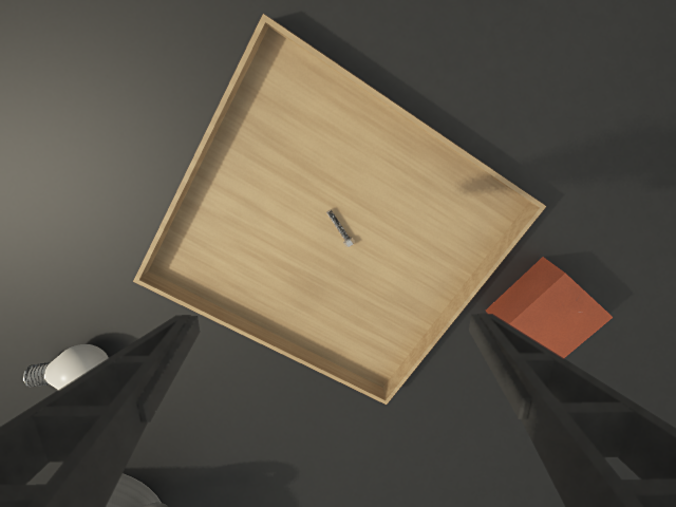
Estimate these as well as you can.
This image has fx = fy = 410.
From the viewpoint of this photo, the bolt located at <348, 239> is 20.4 centimeters away.
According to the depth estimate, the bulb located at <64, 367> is 20.6 centimeters from the camera.
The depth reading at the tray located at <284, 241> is 20.6 centimeters.
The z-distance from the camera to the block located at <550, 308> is 20.4 centimeters.
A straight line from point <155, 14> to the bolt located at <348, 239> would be 12.8 centimeters long.
